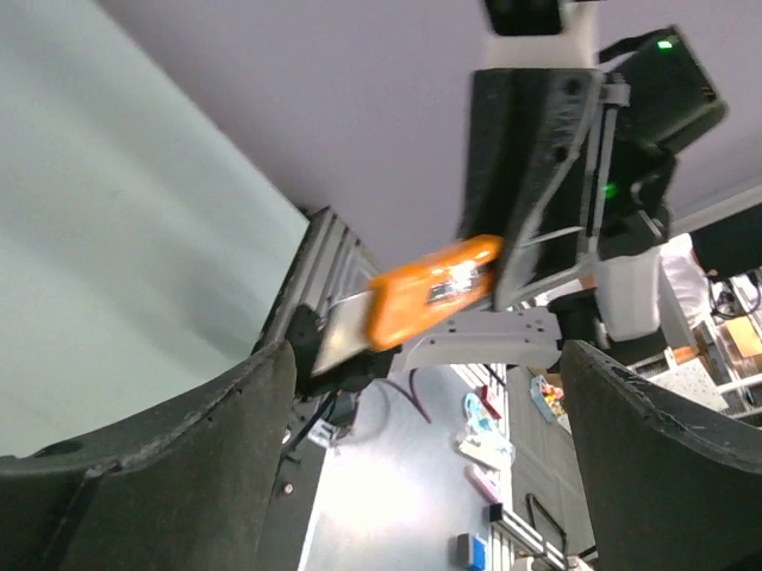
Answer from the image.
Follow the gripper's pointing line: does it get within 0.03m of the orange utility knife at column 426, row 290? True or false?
True.
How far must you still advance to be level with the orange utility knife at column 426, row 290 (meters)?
0.031
